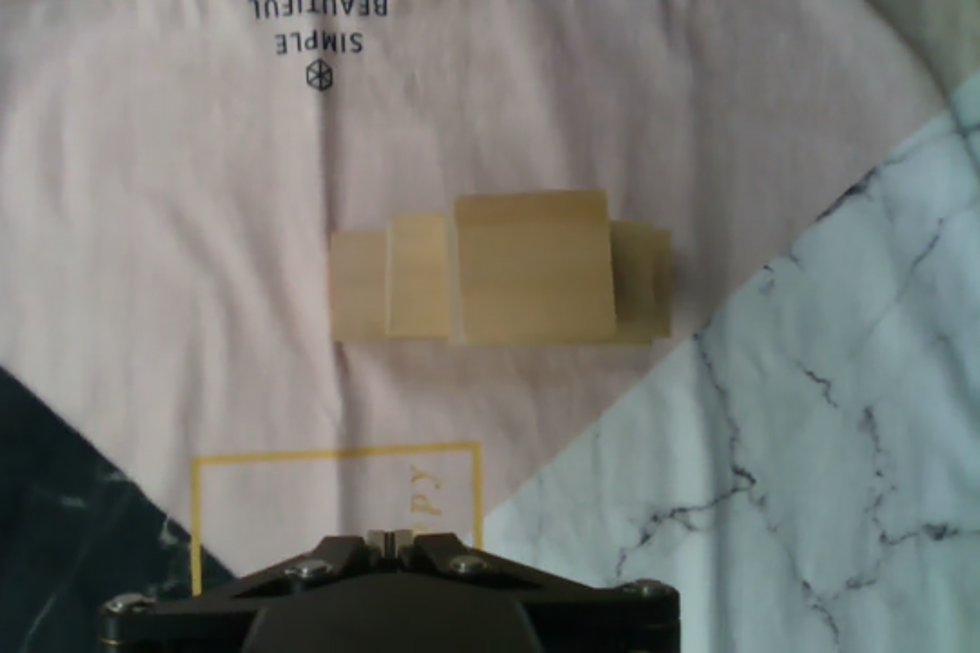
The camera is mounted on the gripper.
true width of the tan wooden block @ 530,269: 61 millimeters
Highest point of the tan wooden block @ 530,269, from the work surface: 173 millimeters
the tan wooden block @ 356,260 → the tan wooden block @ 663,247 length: 165 millimeters
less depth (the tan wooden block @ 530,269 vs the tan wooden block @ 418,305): the tan wooden block @ 530,269
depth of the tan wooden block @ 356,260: 434 millimeters
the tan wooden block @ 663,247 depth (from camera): 441 millimeters
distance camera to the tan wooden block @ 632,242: 379 millimeters
